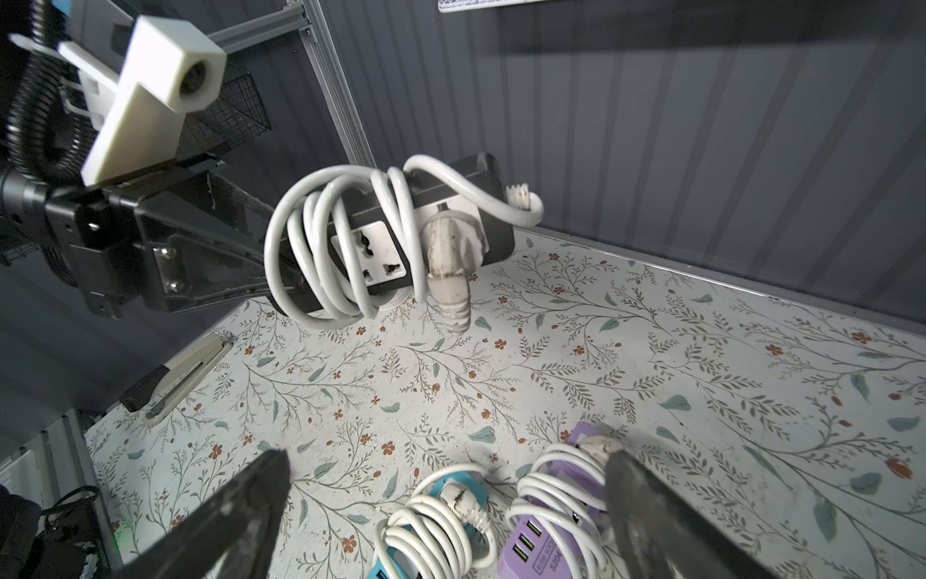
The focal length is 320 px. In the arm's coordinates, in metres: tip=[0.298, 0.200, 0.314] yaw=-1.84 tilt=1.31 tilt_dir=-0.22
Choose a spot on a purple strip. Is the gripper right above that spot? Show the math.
Purple strip: pixel (546, 541)
Spot straight below the gripper: below the picture
Error right in the picture: about 0.036 m
Error up in the picture: about 0.030 m
Picture right, in the arm's axes = (cos(yaw), sin(yaw)) = (cos(-1.84), sin(-1.84)) = (-0.266, -0.964)
Picture up, in the arm's axes = (-sin(yaw), cos(yaw)) = (0.964, -0.266)
Move = error right * picture right + error up * picture up = 0.036 * (-0.266, -0.964) + 0.030 * (0.964, -0.266) = (0.019, -0.043) m
Target = tip + move = (0.298, 0.200) + (0.019, -0.043) = (0.317, 0.157) m
Length of the move = sqrt(0.019^2 + (-0.043)^2) = 0.047 m
Lined up (within 0.02 m)? 0.047 >= 0.02, so no
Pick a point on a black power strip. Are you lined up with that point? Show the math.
Black power strip: pixel (382, 252)
Spot straight below the gripper: below the picture
Error right in the picture: about -0.037 m
Error up in the picture: about 0.102 m
Picture right, in the arm's axes = (cos(yaw), sin(yaw)) = (cos(-1.84), sin(-1.84)) = (-0.266, -0.964)
Picture up, in the arm's axes = (-sin(yaw), cos(yaw)) = (0.964, -0.266)
Move = error right * picture right + error up * picture up = -0.037 * (-0.266, -0.964) + 0.102 * (0.964, -0.266) = (0.108, 0.009) m
Target = tip + move = (0.298, 0.200) + (0.108, 0.009) = (0.406, 0.209) m
Length of the move = sqrt(0.108^2 + 0.009^2) = 0.108 m
Lined up (within 0.02 m)? 0.108 >= 0.02, so no
